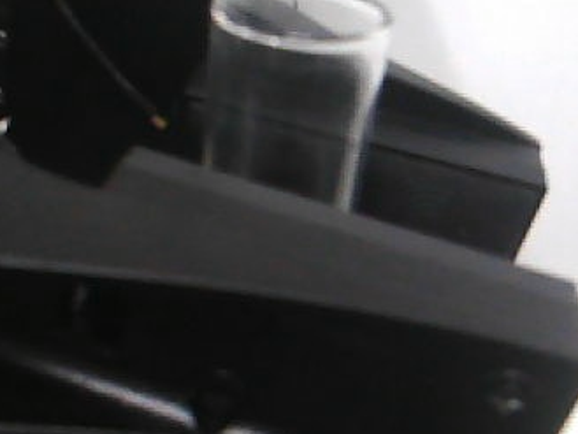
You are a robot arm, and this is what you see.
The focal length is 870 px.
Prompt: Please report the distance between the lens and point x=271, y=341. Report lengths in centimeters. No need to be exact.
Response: 7 centimeters

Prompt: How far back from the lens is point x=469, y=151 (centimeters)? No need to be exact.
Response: 14 centimeters

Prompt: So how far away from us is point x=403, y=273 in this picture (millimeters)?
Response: 70 millimeters

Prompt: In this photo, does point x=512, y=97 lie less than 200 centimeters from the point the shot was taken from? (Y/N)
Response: Y

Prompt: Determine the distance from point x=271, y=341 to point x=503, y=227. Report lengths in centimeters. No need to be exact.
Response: 9 centimeters

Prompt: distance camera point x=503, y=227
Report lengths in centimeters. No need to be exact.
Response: 14 centimeters

